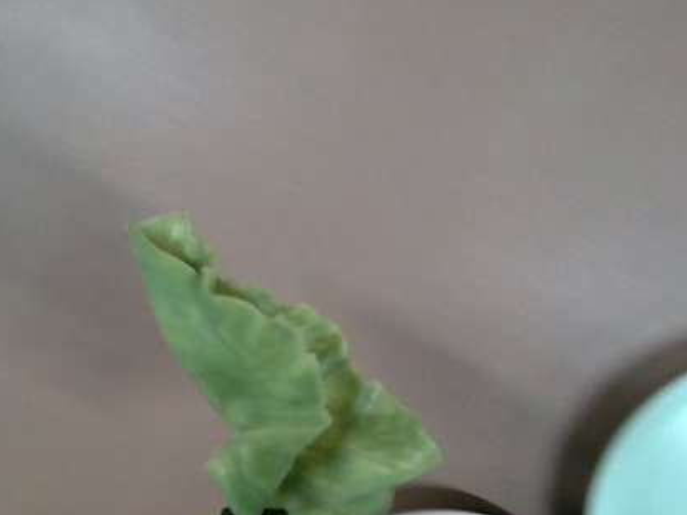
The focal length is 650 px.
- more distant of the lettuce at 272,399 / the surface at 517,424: The surface at 517,424.
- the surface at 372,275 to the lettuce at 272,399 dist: 0.205 m.
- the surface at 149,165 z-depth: 0.356 m.
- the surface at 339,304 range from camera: 0.365 m.
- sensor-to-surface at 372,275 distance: 0.364 m.
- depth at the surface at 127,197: 0.357 m.
